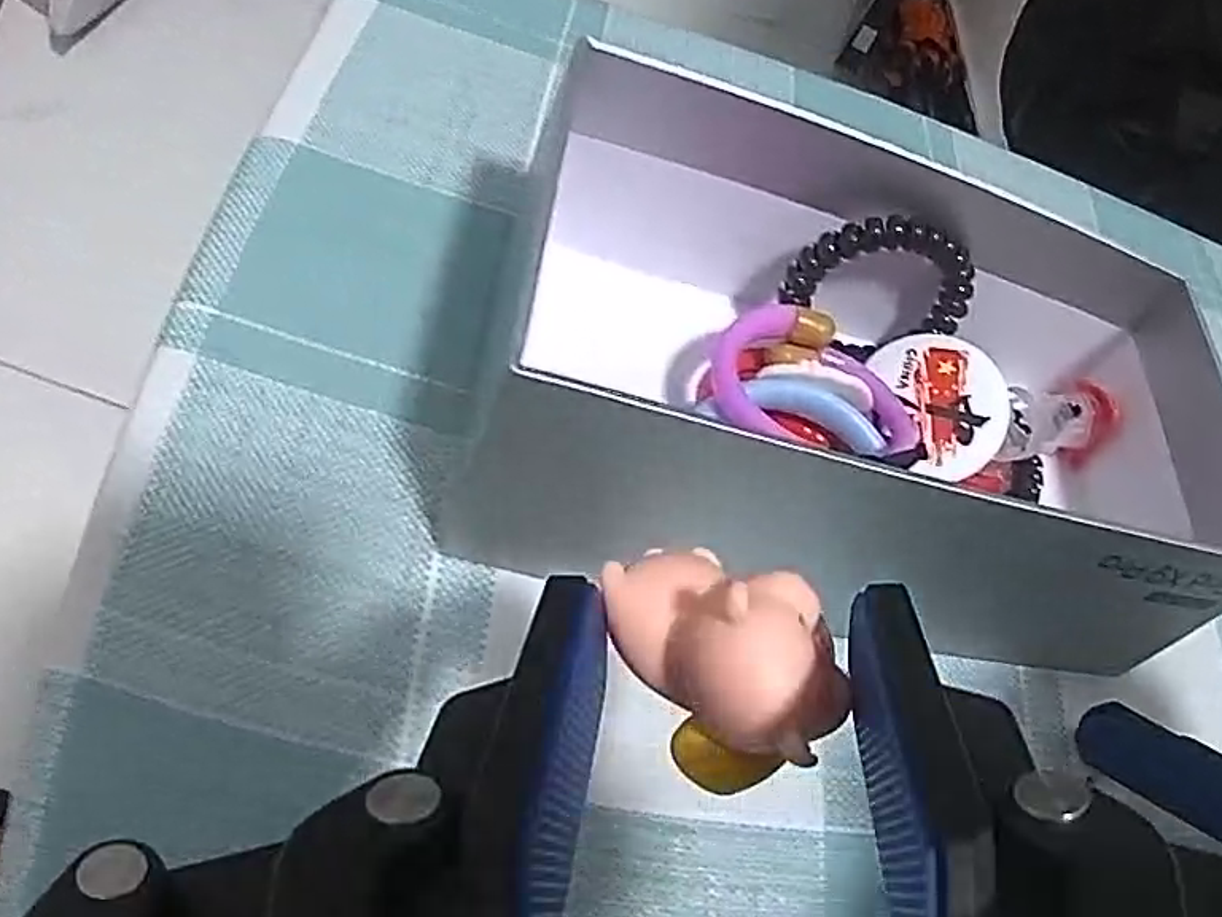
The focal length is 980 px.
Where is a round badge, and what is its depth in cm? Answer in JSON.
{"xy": [957, 390], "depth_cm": 24.8}
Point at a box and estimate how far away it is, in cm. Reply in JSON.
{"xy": [673, 190], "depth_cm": 23.8}
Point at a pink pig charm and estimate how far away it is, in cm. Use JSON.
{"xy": [743, 656], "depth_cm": 11.2}
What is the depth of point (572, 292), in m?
0.245
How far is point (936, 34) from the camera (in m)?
1.192
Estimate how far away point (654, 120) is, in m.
0.222
